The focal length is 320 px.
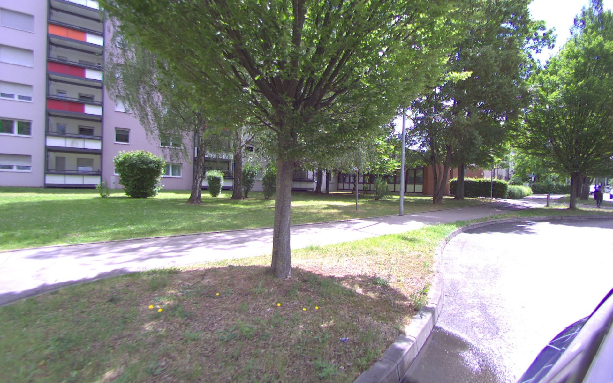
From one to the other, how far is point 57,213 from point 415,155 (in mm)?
18855

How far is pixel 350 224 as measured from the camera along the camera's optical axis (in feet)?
34.7

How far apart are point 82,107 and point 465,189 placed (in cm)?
3395

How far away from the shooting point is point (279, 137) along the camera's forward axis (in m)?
3.85

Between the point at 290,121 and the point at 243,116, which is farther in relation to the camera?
the point at 243,116

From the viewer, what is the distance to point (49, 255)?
588 centimetres

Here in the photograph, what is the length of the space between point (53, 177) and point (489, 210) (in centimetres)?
3016

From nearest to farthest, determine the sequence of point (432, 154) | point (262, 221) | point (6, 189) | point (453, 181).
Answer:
point (262, 221) → point (432, 154) → point (6, 189) → point (453, 181)

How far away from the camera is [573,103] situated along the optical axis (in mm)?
16914

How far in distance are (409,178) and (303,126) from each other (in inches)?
1218

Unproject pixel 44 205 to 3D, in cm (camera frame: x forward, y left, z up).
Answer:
(1352, 1099, -71)

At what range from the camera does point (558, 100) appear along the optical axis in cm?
1654

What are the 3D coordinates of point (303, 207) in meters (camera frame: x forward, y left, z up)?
(15.62, -0.05, -0.93)

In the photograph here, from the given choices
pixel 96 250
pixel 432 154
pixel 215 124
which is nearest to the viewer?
pixel 215 124

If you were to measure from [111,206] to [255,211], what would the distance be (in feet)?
20.7

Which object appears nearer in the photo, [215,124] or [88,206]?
[215,124]

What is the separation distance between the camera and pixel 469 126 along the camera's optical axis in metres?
16.0

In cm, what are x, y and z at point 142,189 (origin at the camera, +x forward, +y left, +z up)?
(1959, 988, -7)

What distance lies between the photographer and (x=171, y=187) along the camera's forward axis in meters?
30.9

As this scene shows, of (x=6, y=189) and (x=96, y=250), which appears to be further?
(x=6, y=189)

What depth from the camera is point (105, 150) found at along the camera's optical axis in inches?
1095

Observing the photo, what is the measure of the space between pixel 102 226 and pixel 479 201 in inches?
904

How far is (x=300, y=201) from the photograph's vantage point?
1924cm
